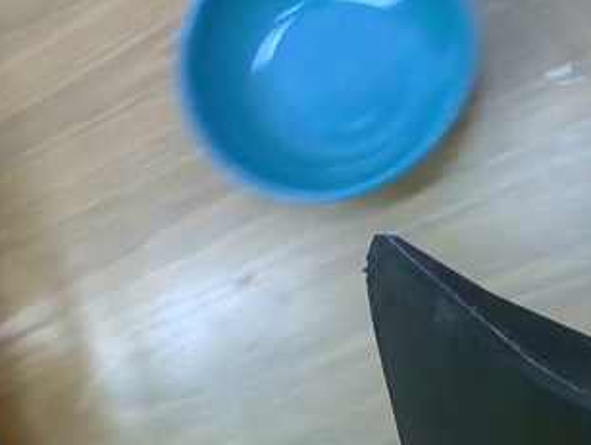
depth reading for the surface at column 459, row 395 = 10.5 centimetres
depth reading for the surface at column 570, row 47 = 30.5 centimetres
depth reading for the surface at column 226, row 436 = 33.9 centimetres
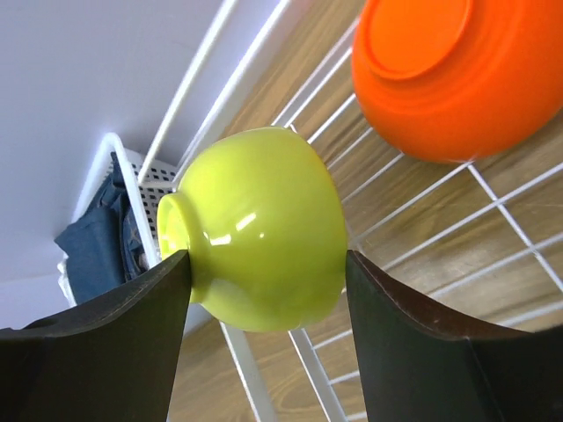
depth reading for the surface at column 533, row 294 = 20.0 centimetres
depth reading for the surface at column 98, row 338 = 7.2 centimetres
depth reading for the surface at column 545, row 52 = 12.7 centimetres
